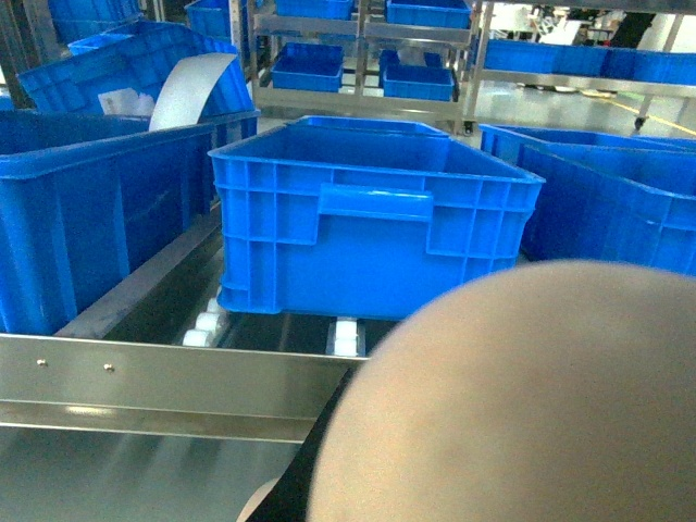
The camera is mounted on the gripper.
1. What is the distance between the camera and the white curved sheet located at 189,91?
The distance from the camera to the white curved sheet located at 189,91 comes out to 70.2 centimetres.
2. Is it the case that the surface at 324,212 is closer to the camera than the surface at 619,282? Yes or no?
no
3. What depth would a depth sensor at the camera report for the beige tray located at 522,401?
In this image, the depth of the beige tray located at 522,401 is roughly 6.0 centimetres.
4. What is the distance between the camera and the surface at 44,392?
Along the camera's viewing axis, the surface at 44,392 is 38.1 centimetres out.
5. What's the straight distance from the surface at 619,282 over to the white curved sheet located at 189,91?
The 3D distance between the surface at 619,282 and the white curved sheet located at 189,91 comes to 75.9 centimetres.
